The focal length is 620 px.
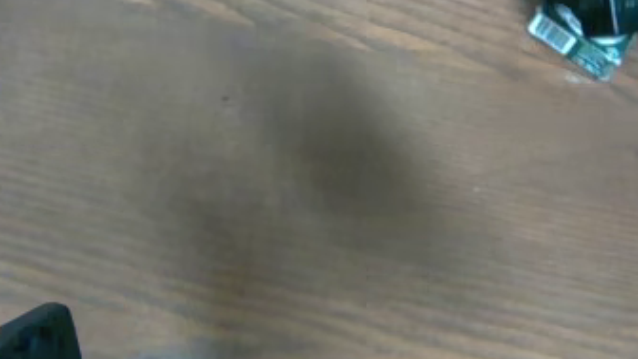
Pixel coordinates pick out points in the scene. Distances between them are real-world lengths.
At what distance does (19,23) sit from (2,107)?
0.180 feet

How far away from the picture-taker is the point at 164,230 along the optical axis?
1.085 feet

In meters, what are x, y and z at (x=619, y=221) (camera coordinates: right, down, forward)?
(0.182, 0.025, 0.362)

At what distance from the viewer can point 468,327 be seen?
0.329 meters

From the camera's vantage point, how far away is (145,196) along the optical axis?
13.25 inches

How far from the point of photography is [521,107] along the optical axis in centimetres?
38.4

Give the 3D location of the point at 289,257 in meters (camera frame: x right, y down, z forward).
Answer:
(-0.015, 0.040, 0.333)

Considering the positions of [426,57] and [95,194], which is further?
[426,57]

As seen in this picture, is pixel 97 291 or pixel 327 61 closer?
pixel 97 291

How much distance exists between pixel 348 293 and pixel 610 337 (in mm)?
148

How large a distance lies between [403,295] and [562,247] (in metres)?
0.101

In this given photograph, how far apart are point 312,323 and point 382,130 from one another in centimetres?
11.9

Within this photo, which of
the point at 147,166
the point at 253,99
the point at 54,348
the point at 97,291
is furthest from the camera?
the point at 253,99

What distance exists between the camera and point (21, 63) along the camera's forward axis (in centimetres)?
35.6

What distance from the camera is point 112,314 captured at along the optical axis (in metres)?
0.314

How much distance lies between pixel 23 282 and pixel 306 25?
0.212 meters

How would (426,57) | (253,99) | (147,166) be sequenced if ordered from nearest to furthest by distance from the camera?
(147,166) < (253,99) < (426,57)

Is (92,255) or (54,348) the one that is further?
(92,255)

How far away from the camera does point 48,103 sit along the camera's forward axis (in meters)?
0.350

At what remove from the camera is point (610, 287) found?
1.136 feet

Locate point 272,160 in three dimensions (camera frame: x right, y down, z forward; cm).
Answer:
(-2.5, -1.1, 35.2)

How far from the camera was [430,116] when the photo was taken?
1.227ft

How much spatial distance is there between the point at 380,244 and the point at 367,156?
0.171 feet
